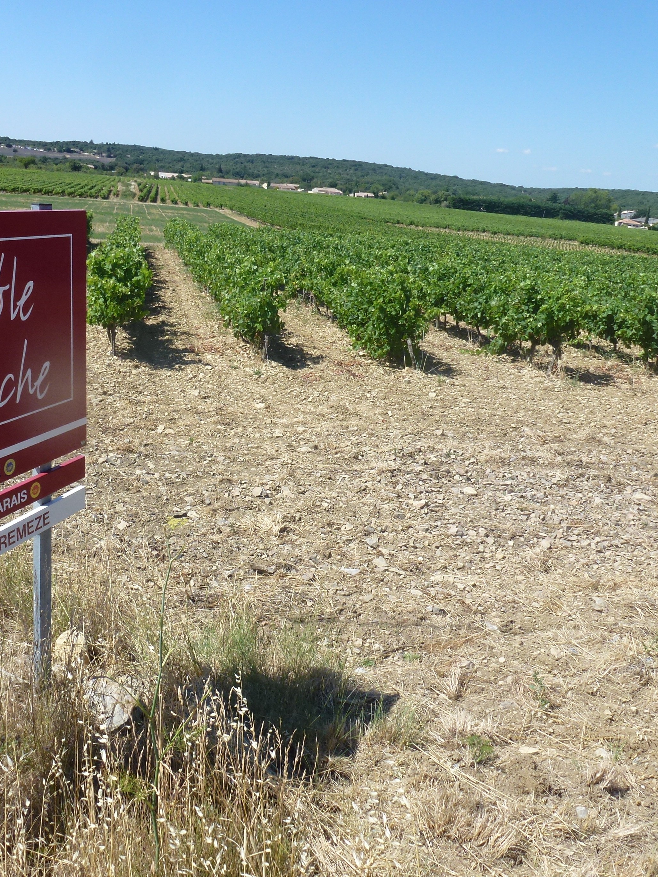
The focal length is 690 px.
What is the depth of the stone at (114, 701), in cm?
292.0
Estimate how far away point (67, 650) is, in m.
3.37
